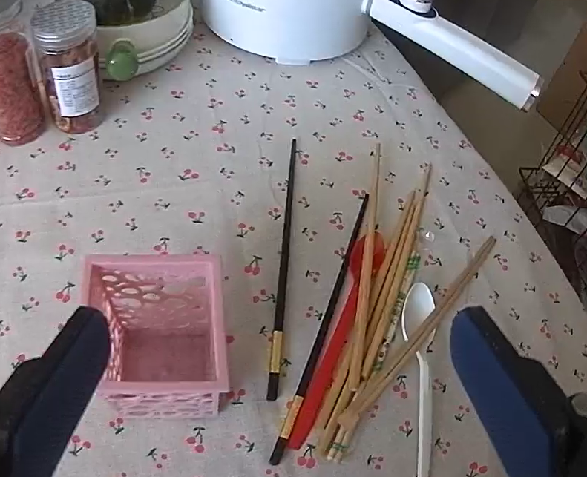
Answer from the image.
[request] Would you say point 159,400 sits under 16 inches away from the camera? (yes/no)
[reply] Yes.
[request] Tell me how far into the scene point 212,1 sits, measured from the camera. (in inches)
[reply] About 17.8 inches.
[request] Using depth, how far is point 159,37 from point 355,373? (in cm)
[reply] About 35.3 centimeters.
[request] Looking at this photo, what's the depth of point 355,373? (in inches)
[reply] About 12.1 inches.
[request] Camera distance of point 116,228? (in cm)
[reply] About 35.1 centimeters.
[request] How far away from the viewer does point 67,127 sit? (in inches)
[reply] About 15.2 inches.
